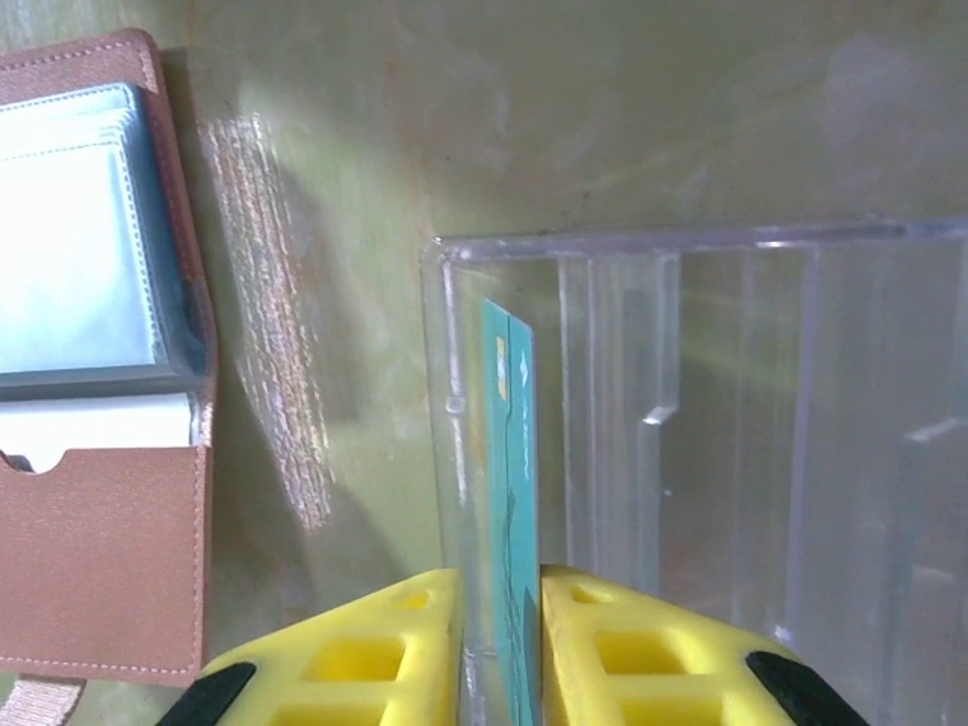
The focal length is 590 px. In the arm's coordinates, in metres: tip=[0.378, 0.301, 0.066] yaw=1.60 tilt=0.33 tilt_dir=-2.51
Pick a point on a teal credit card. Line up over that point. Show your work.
Teal credit card: at (522, 475)
Where the gripper would land: (537, 483)
Offset right in the picture ≈ 0.005 m (measured in the arm's xy plane; from this camera angle, the point appears left of the landing spot)
Offset up in the picture ≈ 0.020 m
Picture right, in the arm's axes = (cos(yaw), sin(yaw)) = (cos(1.60), sin(1.60)) = (-0.029, 1.000)
Picture up, in the arm's axes = (-sin(yaw), cos(yaw)) = (-1.000, -0.029)
Move = offset right * picture right + offset up * picture up = 0.005 * (-0.029, 1.000) + 0.020 * (-1.000, -0.029) = (-0.020, 0.004) m
Target = tip + move = (0.378, 0.301) + (-0.020, 0.004) = (0.358, 0.305) m
Length of the move = sqrt((-0.020)^2 + 0.004^2) = 0.02040 m
Lined up already (within 0.02 m)? 0.02040 >= 0.02, so no
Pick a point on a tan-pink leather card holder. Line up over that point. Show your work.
Tan-pink leather card holder: at (102, 533)
Where the gripper would land: (537, 483)
Offset right in the picture ≈ -0.112 m
Offset up in the picture ≈ -0.014 m
Picture right, in the arm's axes = (cos(yaw), sin(yaw)) = (cos(1.60), sin(1.60)) = (-0.029, 1.000)
Picture up, in the arm's axes = (-sin(yaw), cos(yaw)) = (-1.000, -0.029)
Move = offset right * picture right + offset up * picture up = -0.112 * (-0.029, 1.000) + (-0.014) * (-1.000, -0.029) = (0.017, -0.112) m
Target = tip + move = (0.378, 0.301) + (0.017, -0.112) = (0.395, 0.189) m
Length of the move = sqrt(0.017^2 + (-0.112)^2) = 0.113 m
Lined up already (within 0.02 m)? 0.113 >= 0.02, so no
